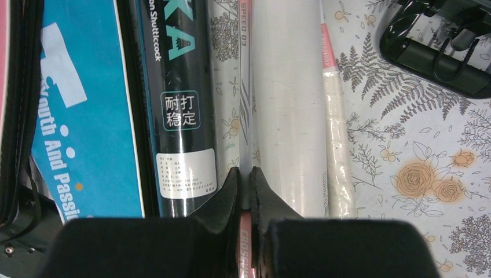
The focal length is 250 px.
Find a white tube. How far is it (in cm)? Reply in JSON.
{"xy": [287, 61], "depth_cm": 21.1}
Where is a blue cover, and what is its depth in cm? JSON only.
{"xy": [84, 147], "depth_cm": 26.6}
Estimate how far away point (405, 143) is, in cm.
27.8
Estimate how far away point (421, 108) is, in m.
0.270
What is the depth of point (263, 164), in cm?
23.7
